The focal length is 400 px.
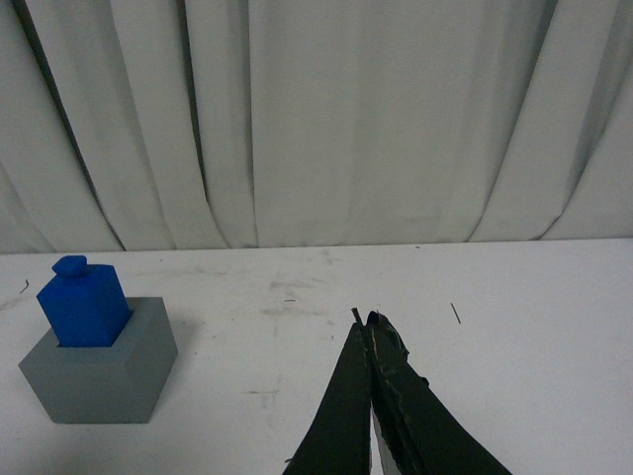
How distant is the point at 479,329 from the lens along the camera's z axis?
0.467 m

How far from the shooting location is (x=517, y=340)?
0.449m

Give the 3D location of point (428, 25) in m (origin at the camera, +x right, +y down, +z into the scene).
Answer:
(0.126, -0.245, 0.442)

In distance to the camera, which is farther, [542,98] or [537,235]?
[537,235]

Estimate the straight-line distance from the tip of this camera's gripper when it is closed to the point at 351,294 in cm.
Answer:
42.8

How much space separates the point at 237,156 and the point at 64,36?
22.4 centimetres

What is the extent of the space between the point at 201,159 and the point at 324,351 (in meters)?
0.293

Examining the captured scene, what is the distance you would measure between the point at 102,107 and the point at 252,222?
0.785ft

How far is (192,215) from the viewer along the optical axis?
56.7 cm

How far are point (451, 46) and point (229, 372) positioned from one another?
0.443 meters

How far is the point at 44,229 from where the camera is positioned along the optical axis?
0.581 meters

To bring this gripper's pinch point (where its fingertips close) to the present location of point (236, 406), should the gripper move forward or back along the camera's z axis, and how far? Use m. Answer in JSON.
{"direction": "forward", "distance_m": 0.275}

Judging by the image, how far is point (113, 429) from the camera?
13.96 inches

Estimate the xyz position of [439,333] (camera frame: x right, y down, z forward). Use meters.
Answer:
(0.144, 0.107, 0.461)

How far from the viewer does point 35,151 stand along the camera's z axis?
0.500 m

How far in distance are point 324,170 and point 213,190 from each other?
0.511 feet

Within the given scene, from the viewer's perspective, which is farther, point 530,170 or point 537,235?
point 537,235

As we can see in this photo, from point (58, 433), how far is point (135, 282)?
23.1 cm

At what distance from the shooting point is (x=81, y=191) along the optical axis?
21.33 inches

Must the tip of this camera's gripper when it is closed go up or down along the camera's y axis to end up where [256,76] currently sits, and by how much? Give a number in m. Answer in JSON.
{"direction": "up", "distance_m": 0.211}

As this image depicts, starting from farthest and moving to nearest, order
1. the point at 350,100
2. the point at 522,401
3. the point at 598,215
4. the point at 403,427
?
the point at 598,215 → the point at 350,100 → the point at 522,401 → the point at 403,427

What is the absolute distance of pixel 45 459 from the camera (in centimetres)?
33.1

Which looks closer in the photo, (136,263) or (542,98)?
(542,98)

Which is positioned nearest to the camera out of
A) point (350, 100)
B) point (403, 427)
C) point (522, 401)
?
point (403, 427)

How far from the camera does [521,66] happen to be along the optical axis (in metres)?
0.488

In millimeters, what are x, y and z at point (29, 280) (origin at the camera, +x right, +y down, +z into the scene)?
(-412, 55, 558)

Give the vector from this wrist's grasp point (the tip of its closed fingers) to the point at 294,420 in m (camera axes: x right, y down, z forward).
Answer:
(-0.029, 0.142, 0.263)
